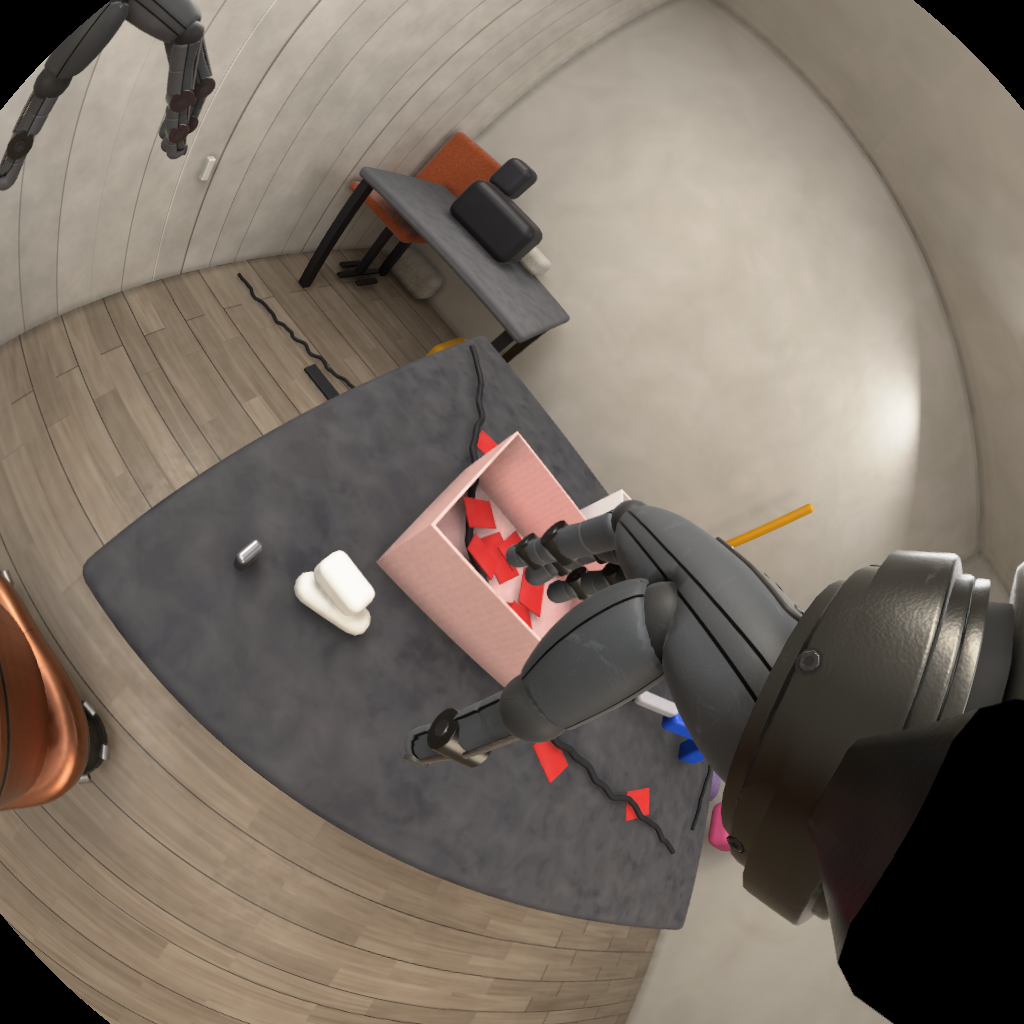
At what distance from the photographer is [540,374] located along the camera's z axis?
215.2cm

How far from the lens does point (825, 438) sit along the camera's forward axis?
66.03 inches

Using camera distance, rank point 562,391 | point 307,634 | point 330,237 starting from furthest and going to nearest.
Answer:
point 562,391, point 330,237, point 307,634

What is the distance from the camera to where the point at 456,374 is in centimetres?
72.0

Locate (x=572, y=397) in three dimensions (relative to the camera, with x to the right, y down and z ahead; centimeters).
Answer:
(34.6, -65.5, 216.1)

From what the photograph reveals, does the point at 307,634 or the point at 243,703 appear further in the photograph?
the point at 307,634

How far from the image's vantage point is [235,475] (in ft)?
1.14

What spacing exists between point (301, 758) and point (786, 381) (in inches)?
91.11

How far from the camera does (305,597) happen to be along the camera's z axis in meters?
0.34

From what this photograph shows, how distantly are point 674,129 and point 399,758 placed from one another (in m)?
2.43

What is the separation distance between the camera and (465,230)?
1343 millimetres

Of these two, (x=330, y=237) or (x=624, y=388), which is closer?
(x=330, y=237)

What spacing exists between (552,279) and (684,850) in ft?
7.76

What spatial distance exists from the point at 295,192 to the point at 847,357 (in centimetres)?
273.5

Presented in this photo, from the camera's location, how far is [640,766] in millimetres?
629

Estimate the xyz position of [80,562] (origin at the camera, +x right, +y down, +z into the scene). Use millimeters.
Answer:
(-1074, 126, 540)

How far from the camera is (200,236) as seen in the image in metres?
0.89

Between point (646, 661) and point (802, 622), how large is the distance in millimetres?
33

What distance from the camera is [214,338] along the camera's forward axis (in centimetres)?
103.6

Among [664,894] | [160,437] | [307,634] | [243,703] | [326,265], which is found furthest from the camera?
[326,265]

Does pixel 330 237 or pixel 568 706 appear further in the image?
pixel 330 237

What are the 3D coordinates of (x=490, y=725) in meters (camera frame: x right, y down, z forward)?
(-0.006, 0.055, 0.090)

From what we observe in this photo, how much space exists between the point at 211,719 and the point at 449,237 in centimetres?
152.9
